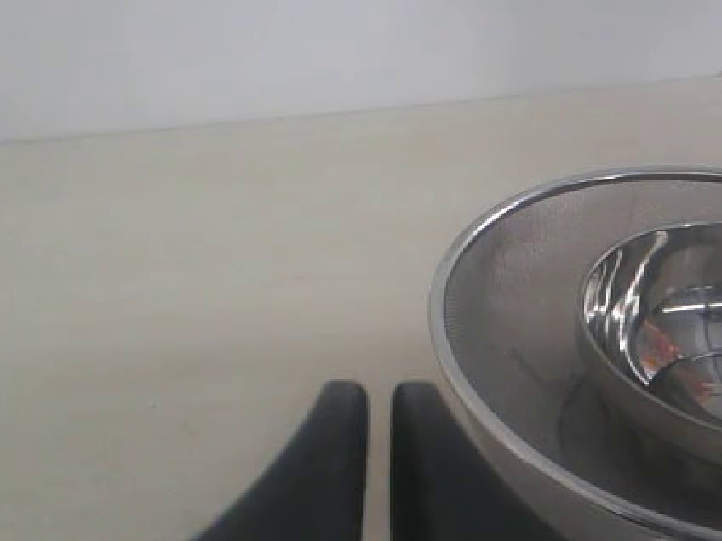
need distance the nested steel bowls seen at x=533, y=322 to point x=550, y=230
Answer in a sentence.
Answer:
Between the nested steel bowls seen at x=533, y=322 and point x=550, y=230, the distance is 43 mm.
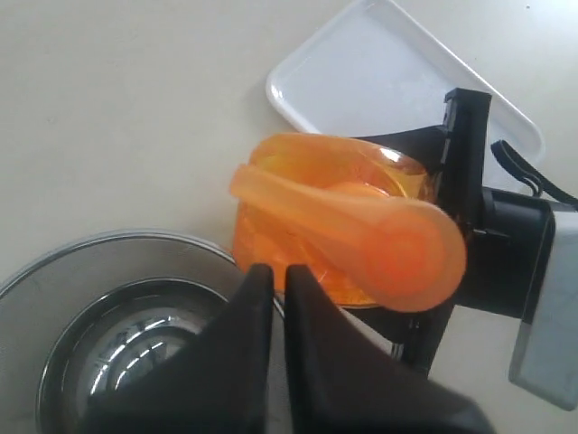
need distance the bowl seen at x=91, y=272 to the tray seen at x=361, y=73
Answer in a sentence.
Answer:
Between the bowl seen at x=91, y=272 and the tray seen at x=361, y=73, the distance is 320 mm.
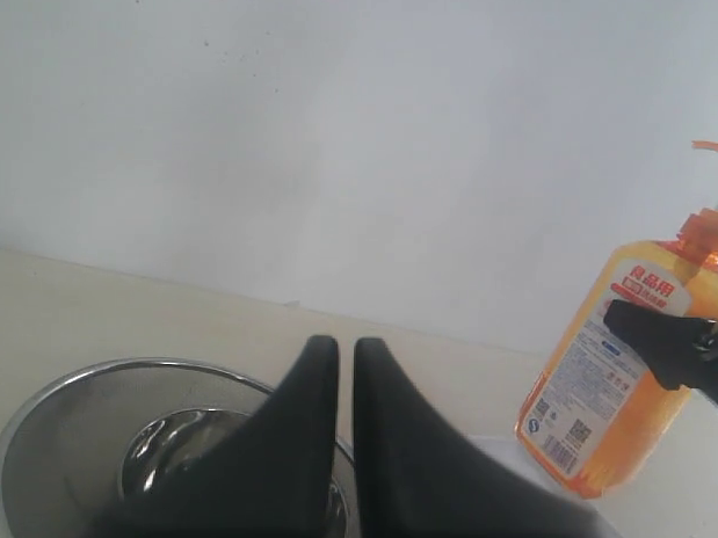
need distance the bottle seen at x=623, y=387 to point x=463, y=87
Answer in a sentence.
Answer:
Between the bottle seen at x=623, y=387 and point x=463, y=87, the distance is 410 mm.
